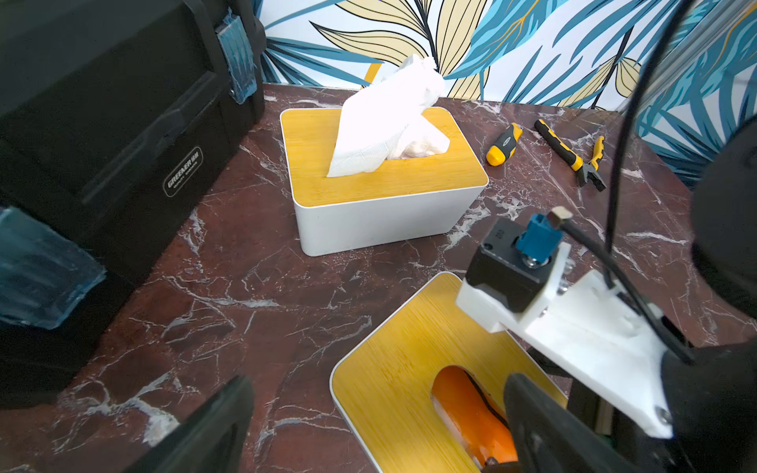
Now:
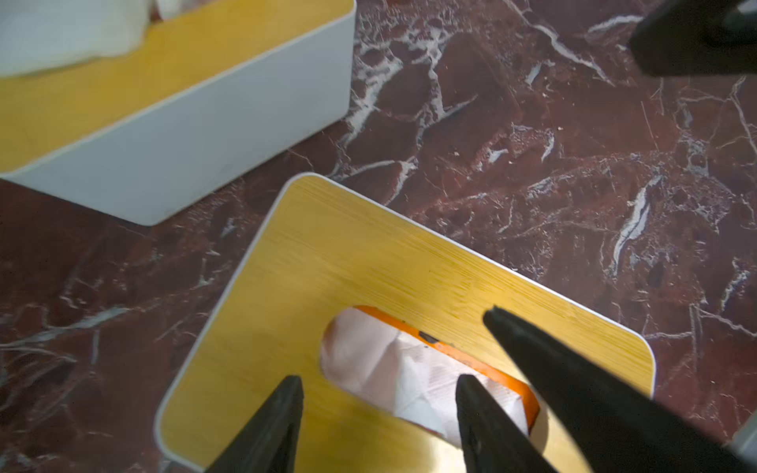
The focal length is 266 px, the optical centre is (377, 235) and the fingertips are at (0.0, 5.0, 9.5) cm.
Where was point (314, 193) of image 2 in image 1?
[452, 285]
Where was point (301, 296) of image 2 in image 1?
[428, 339]
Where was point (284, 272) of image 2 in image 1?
[423, 321]
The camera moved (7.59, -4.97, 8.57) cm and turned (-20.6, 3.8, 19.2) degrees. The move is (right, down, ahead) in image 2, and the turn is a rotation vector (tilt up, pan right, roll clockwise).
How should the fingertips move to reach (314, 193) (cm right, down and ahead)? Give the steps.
Match in image 1: (452, 285)
Lens distortion: small
Corrected for the turn = (452, 285) rotated by (20.6, -3.8, -19.2) degrees = (430, 165)
Shift in x = 430 − 314 = 116 px
Pixels from centre = 430 − 377 = 53 px
Depth = (focal length × move right − pixels from centre × move ahead) / shift = (266 × 7.59 − 53 × 8.57) / 116 = (2018.94 − 454.21) / 116 = 1564.73 / 116 = 13.5 cm
Right of the camera = (x − centre x) × depth / focal length = (314 − 377) × 13.5 / 266 = -3.2 cm
Down from the camera = (y − centre y) × depth / focal length = (193 − 235) × 13.5 / 266 = -2.1 cm
From the fingertips = (right, down, depth) − fingertips = (-3.2, -2.1, 13.5) − (0.0, 5.0, 9.5) = (-3.2, -7.1, 4.0) cm
Would the fingertips close on that exact spot? no
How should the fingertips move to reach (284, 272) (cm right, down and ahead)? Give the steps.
Match in image 1: (423, 321)
Lens distortion: small
Corrected for the turn = (423, 321) rotated by (20.6, -3.8, -19.2) degrees = (413, 208)
Shift in x = 413 − 284 = 129 px
Pixels from centre = 413 − 377 = 36 px
Depth = (focal length × move right − pixels from centre × move ahead) / shift = (266 × 7.59 − 36 × 8.57) / 129 = (2018.94 − 308.52) / 129 = 1710.42 / 129 = 13.3 cm
Right of the camera = (x − centre x) × depth / focal length = (284 − 377) × 13.3 / 266 = -4.7 cm
Down from the camera = (y − centre y) × depth / focal length = (272 − 235) × 13.3 / 266 = 1.9 cm
From the fingertips = (right, down, depth) − fingertips = (-4.7, 1.9, 13.3) − (0.0, 5.0, 9.5) = (-4.7, -3.1, 3.8) cm
Would the fingertips close on that exact spot? no
